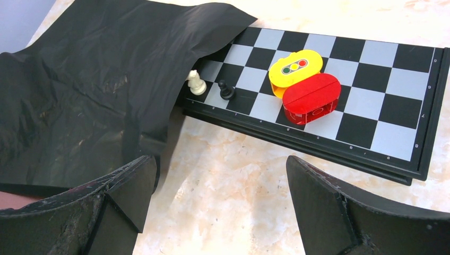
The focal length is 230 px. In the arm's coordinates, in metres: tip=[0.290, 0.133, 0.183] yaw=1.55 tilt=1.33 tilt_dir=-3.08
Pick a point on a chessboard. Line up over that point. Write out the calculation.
Chessboard: at (374, 135)
Spot straight below the gripper: (261, 199)
Offset right in the image ≈ 0.134 m
Offset up in the image ≈ 0.055 m
Image right, in the arm's axes = (cos(yaw), sin(yaw)) = (cos(1.55), sin(1.55)) = (0.021, 1.000)
Image up, in the arm's axes = (-sin(yaw), cos(yaw)) = (-1.000, 0.021)
Move = offset right * image right + offset up * image up = 0.134 * (0.021, 1.000) + 0.055 * (-1.000, 0.021) = (-0.052, 0.135) m
New position = tip + move = (0.290, 0.133) + (-0.052, 0.135) = (0.238, 0.268) m
Length of the move = sqrt((-0.052)^2 + 0.135^2) = 0.145 m
Lined up to begin with (within 0.02 m)? 0.145 >= 0.02, so no
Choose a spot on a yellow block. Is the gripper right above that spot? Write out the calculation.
Yellow block: at (295, 67)
Spot straight below the gripper: (261, 199)
Offset right in the image ≈ 0.063 m
Offset up in the image ≈ 0.135 m
Image right, in the arm's axes = (cos(yaw), sin(yaw)) = (cos(1.55), sin(1.55)) = (0.021, 1.000)
Image up, in the arm's axes = (-sin(yaw), cos(yaw)) = (-1.000, 0.021)
Move = offset right * image right + offset up * image up = 0.063 * (0.021, 1.000) + 0.135 * (-1.000, 0.021) = (-0.134, 0.066) m
New position = tip + move = (0.290, 0.133) + (-0.134, 0.066) = (0.156, 0.199) m
Length of the move = sqrt((-0.134)^2 + 0.066^2) = 0.149 m
Lined up (within 0.02 m)? 0.149 >= 0.02, so no
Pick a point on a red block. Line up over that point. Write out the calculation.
Red block: at (311, 95)
Spot straight below the gripper: (261, 199)
Offset right in the image ≈ 0.074 m
Offset up in the image ≈ 0.096 m
Image right, in the arm's axes = (cos(yaw), sin(yaw)) = (cos(1.55), sin(1.55)) = (0.021, 1.000)
Image up, in the arm's axes = (-sin(yaw), cos(yaw)) = (-1.000, 0.021)
Move = offset right * image right + offset up * image up = 0.074 * (0.021, 1.000) + 0.096 * (-1.000, 0.021) = (-0.094, 0.076) m
New position = tip + move = (0.290, 0.133) + (-0.094, 0.076) = (0.196, 0.209) m
Length of the move = sqrt((-0.094)^2 + 0.076^2) = 0.121 m
Lined up to begin with (within 0.02 m)? 0.121 >= 0.02, so no
